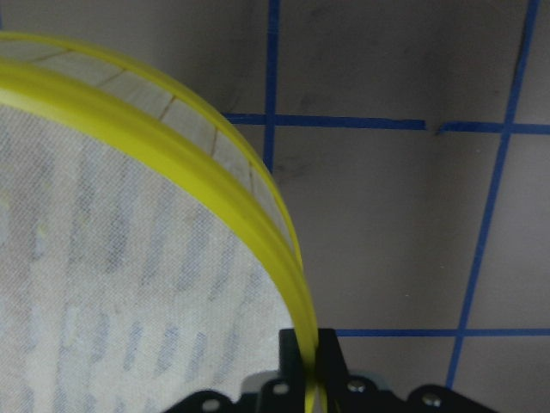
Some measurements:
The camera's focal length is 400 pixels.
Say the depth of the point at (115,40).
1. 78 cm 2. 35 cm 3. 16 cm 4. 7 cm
2
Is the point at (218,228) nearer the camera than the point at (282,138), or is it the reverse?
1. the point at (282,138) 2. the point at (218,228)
2
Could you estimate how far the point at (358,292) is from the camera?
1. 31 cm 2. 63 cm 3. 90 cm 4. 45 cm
4
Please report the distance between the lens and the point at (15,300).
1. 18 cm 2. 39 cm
1
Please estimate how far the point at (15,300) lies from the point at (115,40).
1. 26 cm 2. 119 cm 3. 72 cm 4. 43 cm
1
